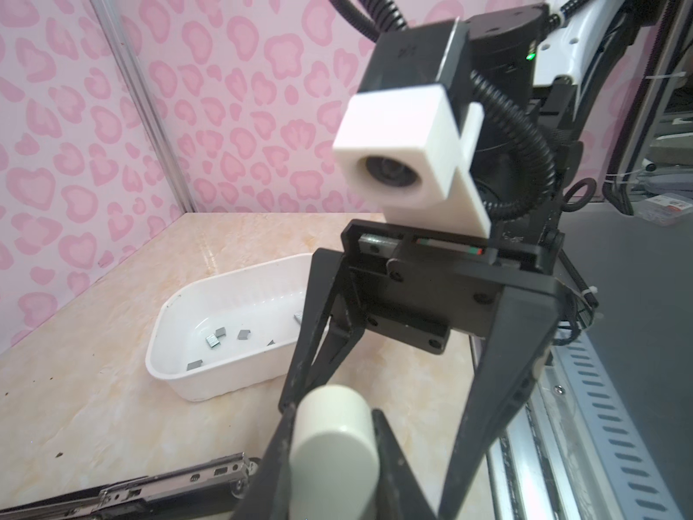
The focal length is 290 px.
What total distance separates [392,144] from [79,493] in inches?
15.33

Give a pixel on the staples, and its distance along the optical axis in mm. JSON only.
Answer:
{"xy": [215, 337], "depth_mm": 417}

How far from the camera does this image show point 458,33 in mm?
83

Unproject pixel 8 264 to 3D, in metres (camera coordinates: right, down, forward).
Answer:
(-0.585, 0.008, 0.470)

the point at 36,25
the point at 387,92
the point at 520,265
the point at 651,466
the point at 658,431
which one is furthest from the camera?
the point at 36,25

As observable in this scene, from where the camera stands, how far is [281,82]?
0.632 m

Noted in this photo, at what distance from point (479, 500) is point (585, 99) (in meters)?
0.317

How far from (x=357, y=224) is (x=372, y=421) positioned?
106mm

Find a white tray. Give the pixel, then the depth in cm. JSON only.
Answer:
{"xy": [205, 387], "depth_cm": 32.4}

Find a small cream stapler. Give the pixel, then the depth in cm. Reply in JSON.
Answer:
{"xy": [334, 441], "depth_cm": 6.7}

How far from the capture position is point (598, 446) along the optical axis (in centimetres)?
27.9

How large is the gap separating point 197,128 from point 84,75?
0.740ft

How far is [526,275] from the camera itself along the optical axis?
0.389 feet

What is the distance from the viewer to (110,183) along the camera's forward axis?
63.3cm

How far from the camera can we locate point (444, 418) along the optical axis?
0.309 meters

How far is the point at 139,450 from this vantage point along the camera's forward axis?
307 millimetres

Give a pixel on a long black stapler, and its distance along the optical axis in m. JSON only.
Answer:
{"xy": [129, 493], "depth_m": 0.254}

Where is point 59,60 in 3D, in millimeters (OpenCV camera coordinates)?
(-559, -364, 534)

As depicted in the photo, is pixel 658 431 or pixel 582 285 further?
pixel 582 285

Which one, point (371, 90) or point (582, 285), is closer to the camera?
point (371, 90)

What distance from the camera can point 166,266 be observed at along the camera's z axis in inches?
23.45
